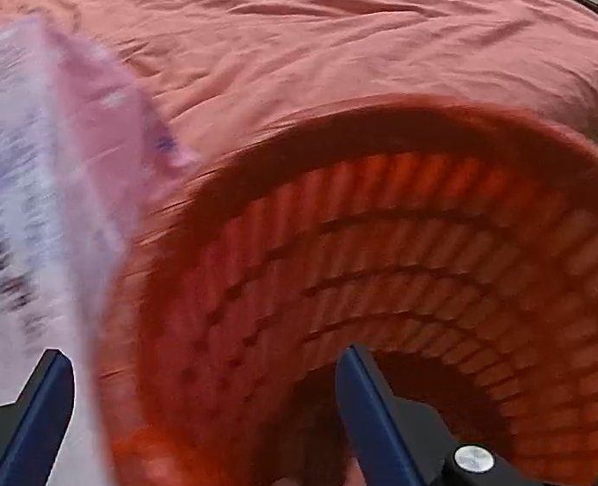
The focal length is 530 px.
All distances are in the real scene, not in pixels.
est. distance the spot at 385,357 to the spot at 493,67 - 22 in
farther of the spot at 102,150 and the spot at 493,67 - the spot at 493,67
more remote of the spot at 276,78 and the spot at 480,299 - the spot at 276,78
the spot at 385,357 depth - 16 in
